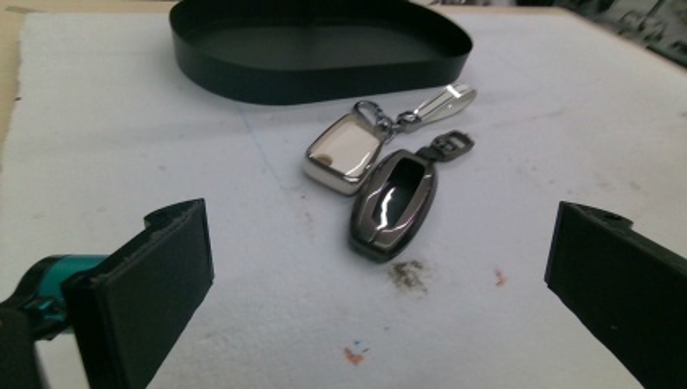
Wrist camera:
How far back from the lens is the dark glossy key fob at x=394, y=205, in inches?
about 8.0 inches
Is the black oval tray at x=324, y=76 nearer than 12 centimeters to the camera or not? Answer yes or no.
no
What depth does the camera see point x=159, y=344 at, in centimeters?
about 6.8 centimeters
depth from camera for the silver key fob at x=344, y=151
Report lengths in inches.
about 8.8 inches
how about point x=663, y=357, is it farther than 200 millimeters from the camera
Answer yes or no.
no
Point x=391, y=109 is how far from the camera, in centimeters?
about 30.1 centimeters
